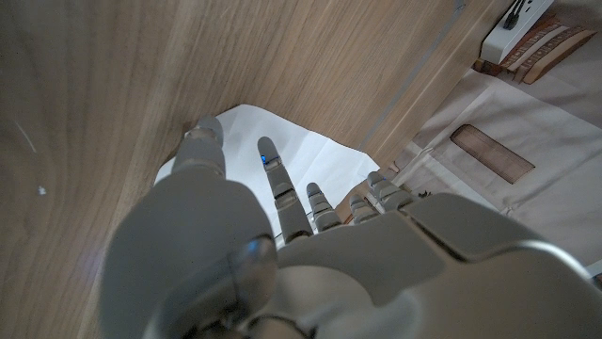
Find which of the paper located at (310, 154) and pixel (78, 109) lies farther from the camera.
the paper located at (310, 154)
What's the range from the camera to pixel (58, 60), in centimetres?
I'd say 11.5 cm.
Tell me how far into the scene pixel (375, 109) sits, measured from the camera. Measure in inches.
The camera is 14.3 in from pixel (375, 109).
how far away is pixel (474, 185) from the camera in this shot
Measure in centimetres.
I'd estimate 51.0 cm.
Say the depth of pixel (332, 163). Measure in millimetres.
About 388 mm.
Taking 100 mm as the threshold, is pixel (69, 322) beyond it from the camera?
Yes.
